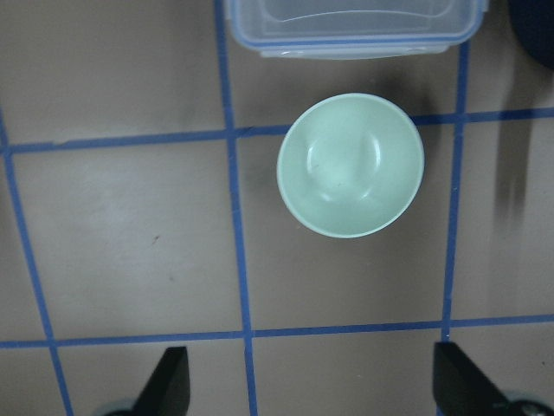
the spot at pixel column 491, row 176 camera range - 432 millimeters
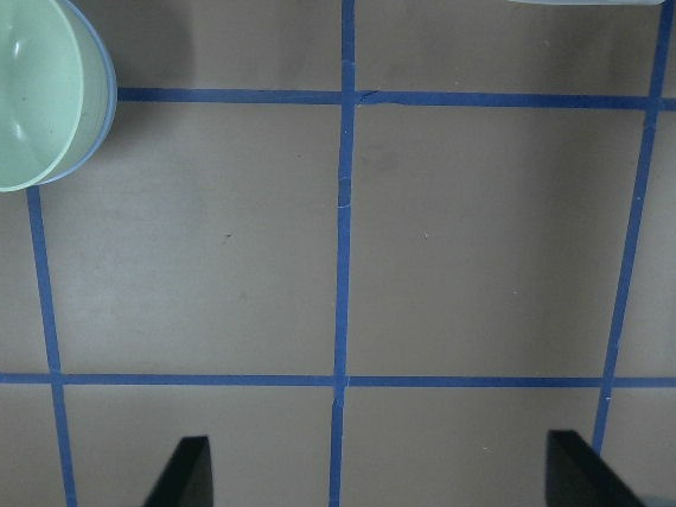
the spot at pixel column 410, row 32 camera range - 409 millimeters
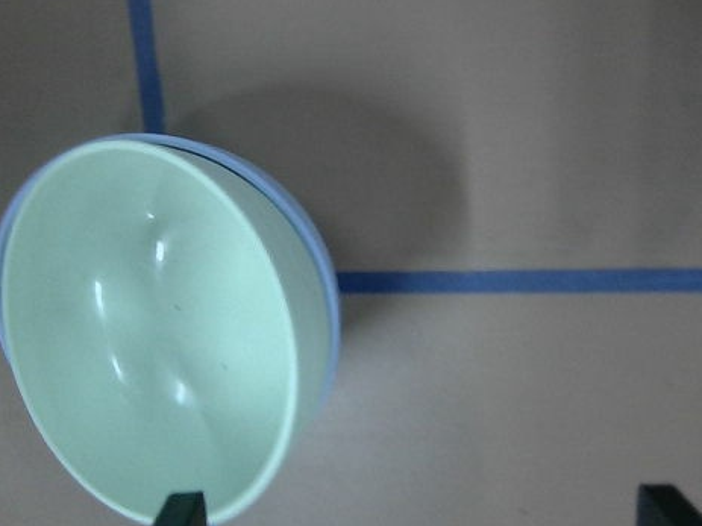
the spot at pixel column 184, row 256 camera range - 294 millimeters
